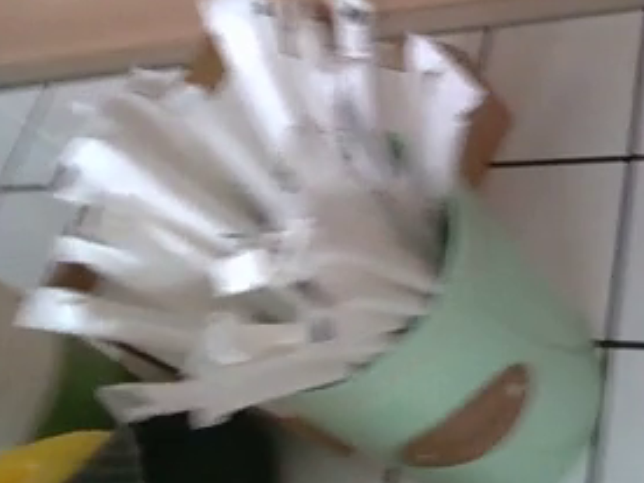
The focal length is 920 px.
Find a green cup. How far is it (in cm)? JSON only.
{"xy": [484, 402], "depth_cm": 33.3}
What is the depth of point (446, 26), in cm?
59.3
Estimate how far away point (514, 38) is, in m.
0.557
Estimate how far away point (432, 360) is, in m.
0.301
